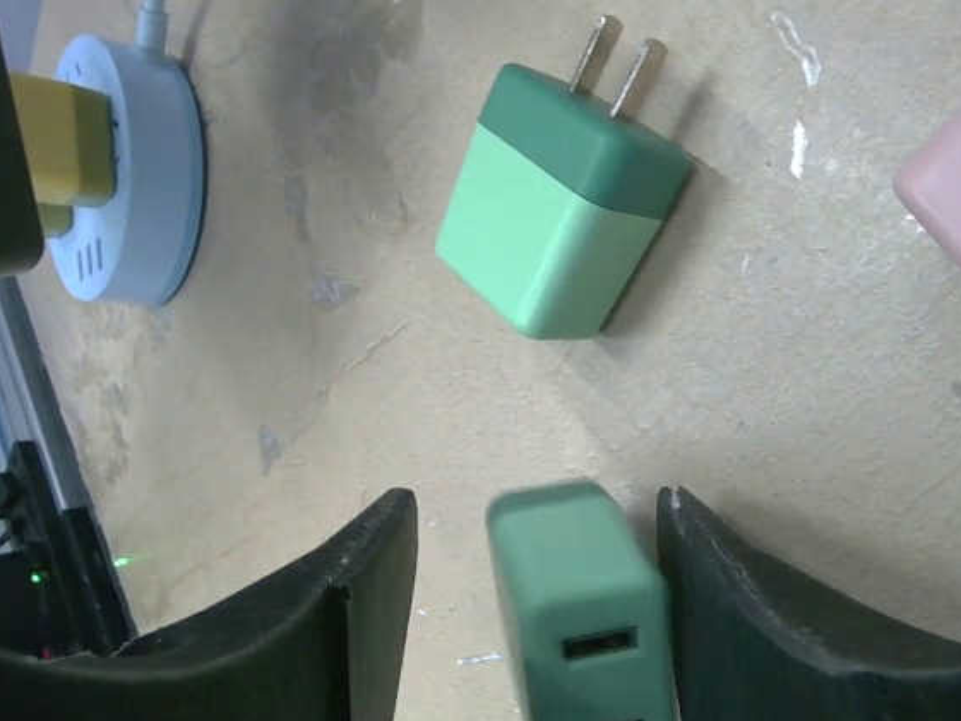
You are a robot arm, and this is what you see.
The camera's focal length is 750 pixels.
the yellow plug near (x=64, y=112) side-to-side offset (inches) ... left 7
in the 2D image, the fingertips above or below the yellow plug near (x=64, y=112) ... below
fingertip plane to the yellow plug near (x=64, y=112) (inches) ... 7
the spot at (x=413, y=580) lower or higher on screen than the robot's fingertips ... lower
